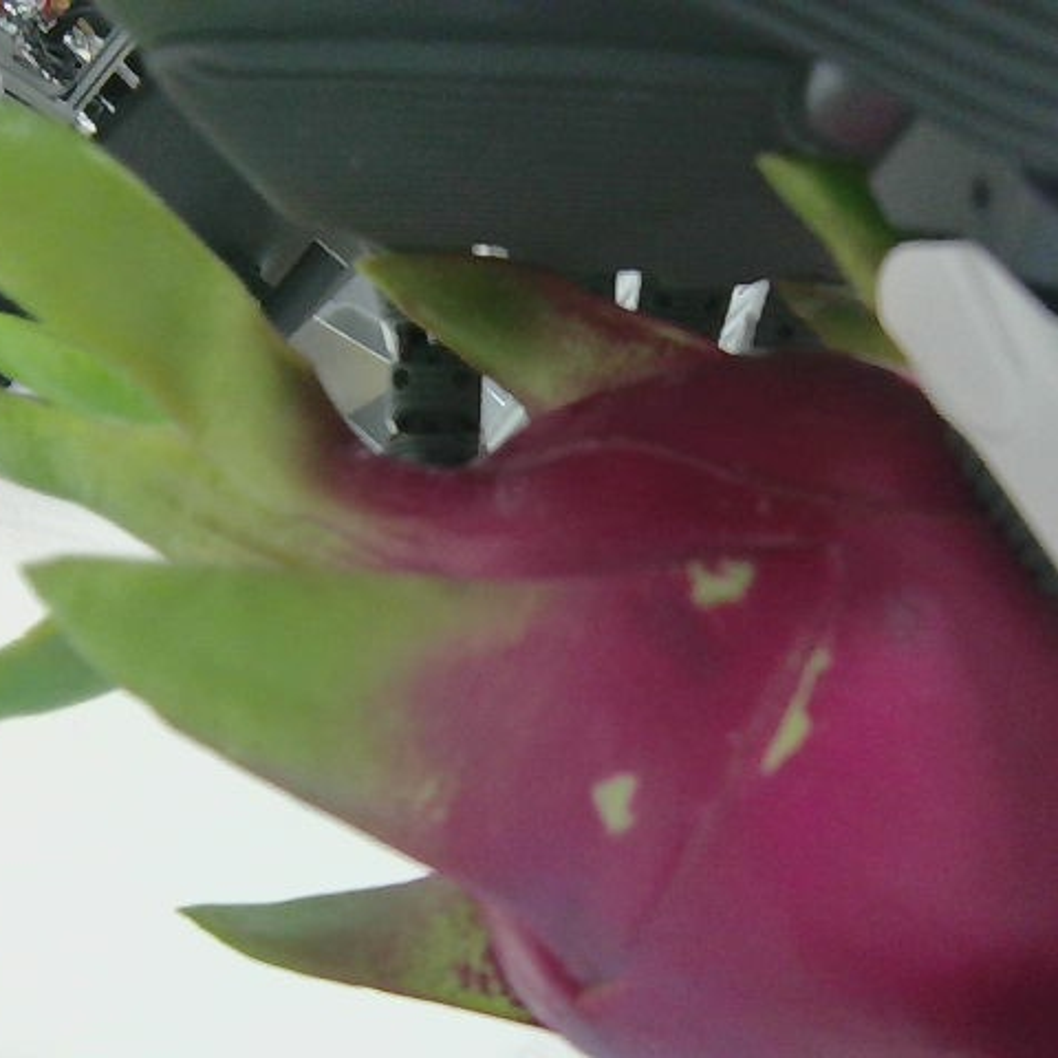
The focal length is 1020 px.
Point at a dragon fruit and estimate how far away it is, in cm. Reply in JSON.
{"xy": [754, 765], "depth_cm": 8.7}
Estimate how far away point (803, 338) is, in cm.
12.3
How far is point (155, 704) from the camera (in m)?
0.102
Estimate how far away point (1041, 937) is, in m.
0.085
